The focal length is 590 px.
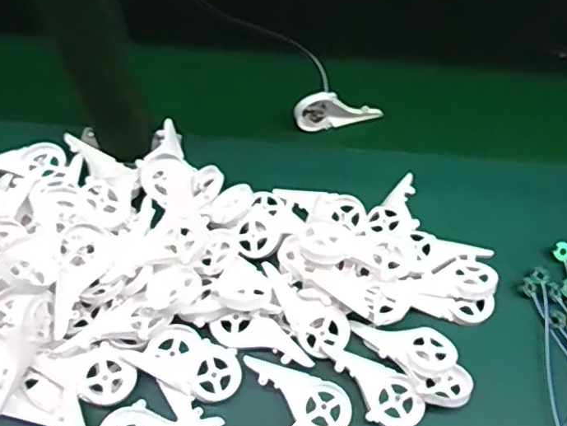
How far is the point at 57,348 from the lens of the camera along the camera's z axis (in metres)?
0.464

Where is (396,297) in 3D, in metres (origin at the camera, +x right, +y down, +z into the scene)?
(0.100, 0.074, 0.511)

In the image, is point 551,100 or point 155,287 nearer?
point 155,287

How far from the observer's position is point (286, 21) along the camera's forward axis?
1.692m

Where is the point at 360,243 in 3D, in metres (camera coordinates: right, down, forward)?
(0.069, 0.027, 0.517)

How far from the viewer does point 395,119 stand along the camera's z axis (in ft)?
2.090

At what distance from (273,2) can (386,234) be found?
1.257 metres

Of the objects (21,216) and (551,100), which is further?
(551,100)

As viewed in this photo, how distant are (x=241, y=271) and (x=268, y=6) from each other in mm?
1286

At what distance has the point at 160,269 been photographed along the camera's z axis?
1.667 ft

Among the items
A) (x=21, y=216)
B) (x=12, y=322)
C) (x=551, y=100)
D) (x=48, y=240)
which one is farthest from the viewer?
(x=551, y=100)

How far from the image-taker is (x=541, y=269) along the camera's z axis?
53.3 centimetres

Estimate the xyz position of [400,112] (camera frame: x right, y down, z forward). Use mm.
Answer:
(128, -109, 640)

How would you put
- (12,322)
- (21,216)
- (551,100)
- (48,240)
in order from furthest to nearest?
(551,100)
(21,216)
(48,240)
(12,322)

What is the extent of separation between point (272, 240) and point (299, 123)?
0.508ft

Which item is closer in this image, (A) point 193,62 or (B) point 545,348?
(B) point 545,348

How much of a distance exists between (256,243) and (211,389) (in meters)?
0.137

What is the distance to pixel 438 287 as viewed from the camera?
51.9 centimetres

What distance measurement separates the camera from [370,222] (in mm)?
546

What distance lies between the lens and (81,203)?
50.6cm

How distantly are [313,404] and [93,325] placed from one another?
0.193m

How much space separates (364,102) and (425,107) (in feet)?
0.217

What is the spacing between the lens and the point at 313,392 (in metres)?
0.475
